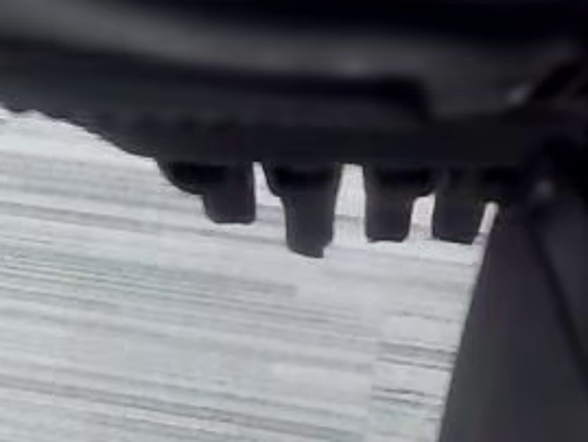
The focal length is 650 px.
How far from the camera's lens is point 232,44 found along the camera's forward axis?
5.1cm

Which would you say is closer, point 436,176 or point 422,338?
point 436,176

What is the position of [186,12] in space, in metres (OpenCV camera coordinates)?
(-0.008, -0.015, 0.049)

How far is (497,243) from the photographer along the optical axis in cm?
7.4

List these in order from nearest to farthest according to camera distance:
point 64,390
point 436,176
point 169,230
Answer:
point 436,176 < point 64,390 < point 169,230

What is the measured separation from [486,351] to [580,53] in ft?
0.114

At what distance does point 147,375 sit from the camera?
0.584 meters

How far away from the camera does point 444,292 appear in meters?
0.578

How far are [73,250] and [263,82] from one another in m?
0.636

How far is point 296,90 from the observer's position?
0.055m

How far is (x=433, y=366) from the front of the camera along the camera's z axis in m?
0.549

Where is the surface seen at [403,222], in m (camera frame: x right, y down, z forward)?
(0.019, 0.001, 0.108)

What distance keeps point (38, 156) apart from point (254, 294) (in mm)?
284

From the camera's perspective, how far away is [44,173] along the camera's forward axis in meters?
0.700

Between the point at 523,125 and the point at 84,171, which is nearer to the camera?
the point at 523,125

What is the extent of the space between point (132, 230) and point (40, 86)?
2.010 feet

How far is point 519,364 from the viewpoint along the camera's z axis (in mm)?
62

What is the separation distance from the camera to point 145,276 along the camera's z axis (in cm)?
63.0

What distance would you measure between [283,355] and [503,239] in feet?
1.696

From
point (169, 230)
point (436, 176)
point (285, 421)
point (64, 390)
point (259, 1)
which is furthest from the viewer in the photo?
point (169, 230)

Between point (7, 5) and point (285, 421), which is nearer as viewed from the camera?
point (7, 5)

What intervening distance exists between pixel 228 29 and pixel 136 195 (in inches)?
25.24

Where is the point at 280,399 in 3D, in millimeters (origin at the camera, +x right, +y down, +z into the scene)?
(-11, 157, 556)
